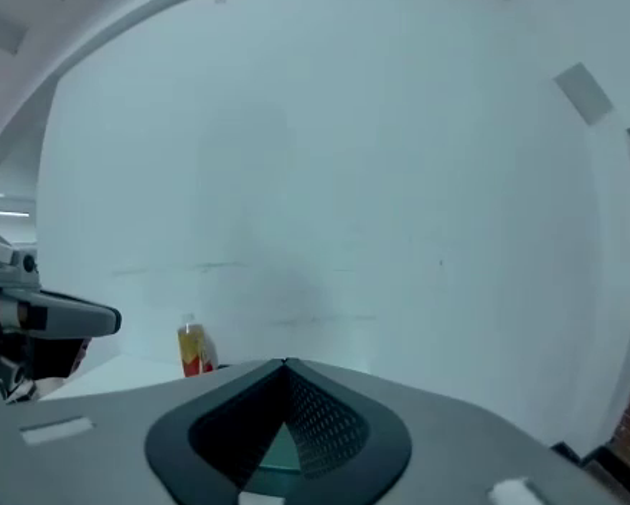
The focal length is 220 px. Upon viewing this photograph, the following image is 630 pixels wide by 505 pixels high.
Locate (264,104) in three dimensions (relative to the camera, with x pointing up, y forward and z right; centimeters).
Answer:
(37.8, 47.9, -11.9)

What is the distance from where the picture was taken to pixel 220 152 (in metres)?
0.48

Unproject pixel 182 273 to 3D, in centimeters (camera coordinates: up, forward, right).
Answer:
(-5.4, 50.0, -34.3)

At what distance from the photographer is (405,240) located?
49.0 centimetres

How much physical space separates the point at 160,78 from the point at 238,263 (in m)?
0.66

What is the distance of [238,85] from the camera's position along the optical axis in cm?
47.6

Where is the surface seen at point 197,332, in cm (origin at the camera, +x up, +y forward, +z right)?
(-18.9, 44.6, -27.5)

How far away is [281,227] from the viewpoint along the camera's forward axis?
0.49m

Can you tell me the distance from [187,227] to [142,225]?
157 mm

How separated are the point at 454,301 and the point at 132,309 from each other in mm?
896

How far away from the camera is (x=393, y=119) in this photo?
1.563 ft

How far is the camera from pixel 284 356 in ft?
1.66

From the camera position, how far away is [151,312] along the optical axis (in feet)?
1.66

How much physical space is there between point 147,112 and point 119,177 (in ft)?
0.72

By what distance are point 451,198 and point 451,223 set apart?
59mm

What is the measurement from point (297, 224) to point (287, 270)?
4.28 inches

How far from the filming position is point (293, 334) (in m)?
0.50

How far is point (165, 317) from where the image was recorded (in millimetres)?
507
